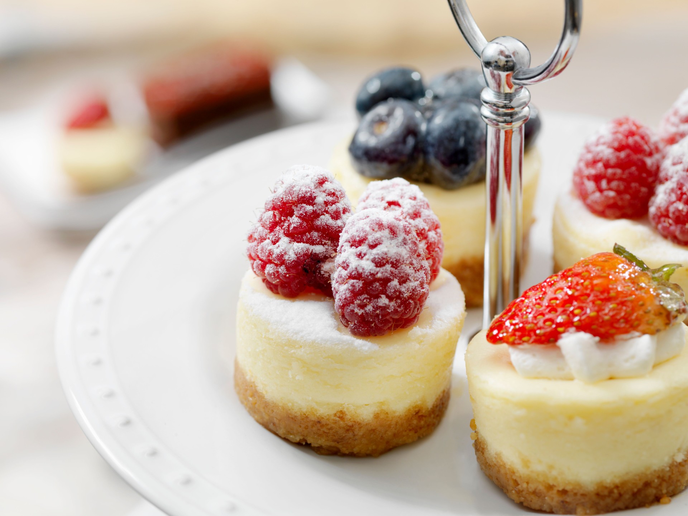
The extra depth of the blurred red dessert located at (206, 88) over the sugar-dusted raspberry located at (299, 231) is 20 cm.
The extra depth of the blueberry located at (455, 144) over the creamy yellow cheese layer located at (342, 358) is 4 cm.
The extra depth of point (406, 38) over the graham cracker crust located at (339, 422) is 30 cm.
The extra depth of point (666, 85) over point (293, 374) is 26 cm.
